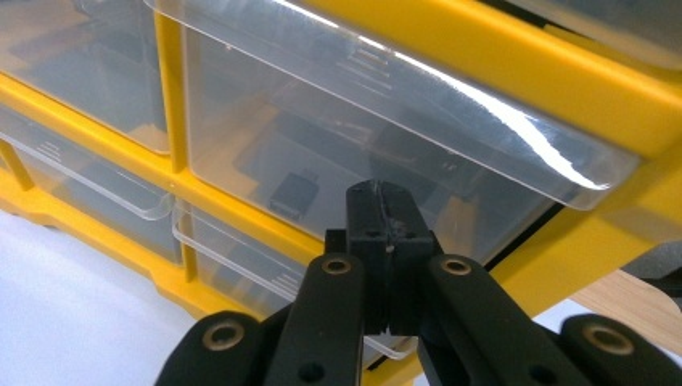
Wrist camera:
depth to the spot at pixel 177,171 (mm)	140
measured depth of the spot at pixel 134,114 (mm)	132
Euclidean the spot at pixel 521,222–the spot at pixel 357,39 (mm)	66
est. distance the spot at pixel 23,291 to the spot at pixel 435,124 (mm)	253
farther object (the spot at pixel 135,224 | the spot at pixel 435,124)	spot at pixel 135,224
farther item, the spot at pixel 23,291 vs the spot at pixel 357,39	spot at pixel 23,291
